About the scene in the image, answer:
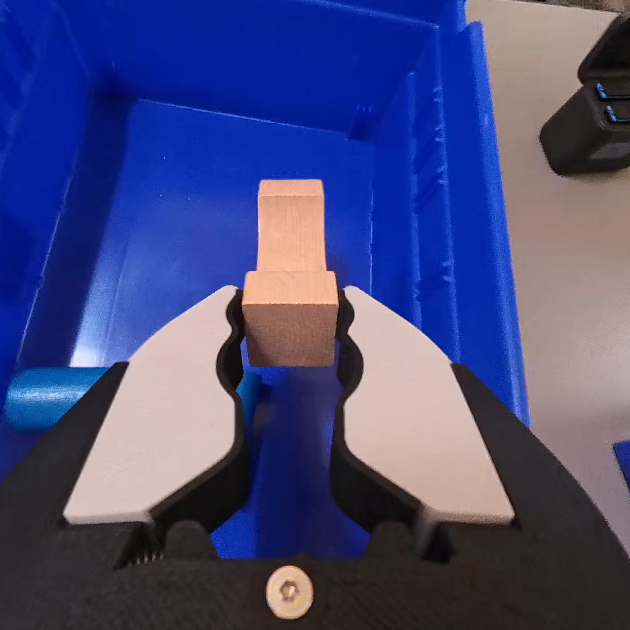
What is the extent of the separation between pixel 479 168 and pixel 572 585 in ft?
0.47

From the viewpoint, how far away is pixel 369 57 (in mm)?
227

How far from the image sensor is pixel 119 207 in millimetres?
225

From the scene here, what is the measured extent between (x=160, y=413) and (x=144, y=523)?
0.073 ft

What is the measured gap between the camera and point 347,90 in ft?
0.80

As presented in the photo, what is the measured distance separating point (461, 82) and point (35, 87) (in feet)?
0.66

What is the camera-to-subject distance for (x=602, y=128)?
29.4cm

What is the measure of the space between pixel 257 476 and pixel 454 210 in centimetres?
15.6

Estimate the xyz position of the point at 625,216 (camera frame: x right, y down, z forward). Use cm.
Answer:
(24.6, -7.9, 33.7)

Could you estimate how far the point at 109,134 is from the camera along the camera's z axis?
23.7 cm

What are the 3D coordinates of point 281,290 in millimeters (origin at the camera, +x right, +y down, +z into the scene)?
(-12, -8, 127)

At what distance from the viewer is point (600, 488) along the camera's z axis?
10.25 inches

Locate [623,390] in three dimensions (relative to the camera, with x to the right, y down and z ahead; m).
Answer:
(0.208, 0.052, 0.287)

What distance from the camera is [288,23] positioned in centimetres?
20.8

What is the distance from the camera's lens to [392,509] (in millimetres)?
68

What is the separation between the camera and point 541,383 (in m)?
0.27

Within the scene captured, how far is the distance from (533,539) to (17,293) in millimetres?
220
